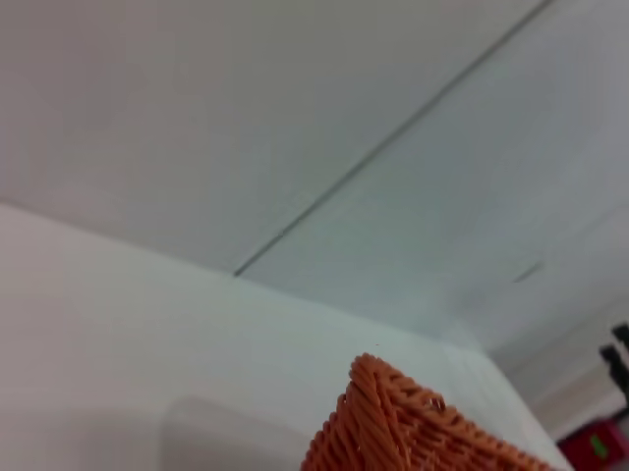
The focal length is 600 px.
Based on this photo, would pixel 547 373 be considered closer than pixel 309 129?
No

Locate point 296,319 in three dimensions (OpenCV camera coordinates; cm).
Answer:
(-1.0, 6.7, 49.3)

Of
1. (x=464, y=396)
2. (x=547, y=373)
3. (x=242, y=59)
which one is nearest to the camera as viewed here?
(x=242, y=59)

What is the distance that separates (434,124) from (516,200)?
18.1 centimetres

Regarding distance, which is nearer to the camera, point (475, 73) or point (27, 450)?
point (27, 450)

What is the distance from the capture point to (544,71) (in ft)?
1.350

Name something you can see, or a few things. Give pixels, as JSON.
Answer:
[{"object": "basket", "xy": [413, 427]}]

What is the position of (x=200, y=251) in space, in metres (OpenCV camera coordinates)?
(-0.073, 0.009, 0.407)

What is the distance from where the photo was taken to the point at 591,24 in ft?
1.293

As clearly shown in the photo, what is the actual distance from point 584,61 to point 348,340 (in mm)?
297

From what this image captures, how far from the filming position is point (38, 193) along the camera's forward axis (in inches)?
12.33

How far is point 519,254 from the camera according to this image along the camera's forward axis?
64.9 centimetres

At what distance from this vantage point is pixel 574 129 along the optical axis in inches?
19.32

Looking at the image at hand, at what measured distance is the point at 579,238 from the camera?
691 millimetres

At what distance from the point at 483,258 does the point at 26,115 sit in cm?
46.5

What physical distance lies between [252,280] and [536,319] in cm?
54.5

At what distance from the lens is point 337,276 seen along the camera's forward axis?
512 millimetres

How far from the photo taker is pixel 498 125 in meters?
0.438
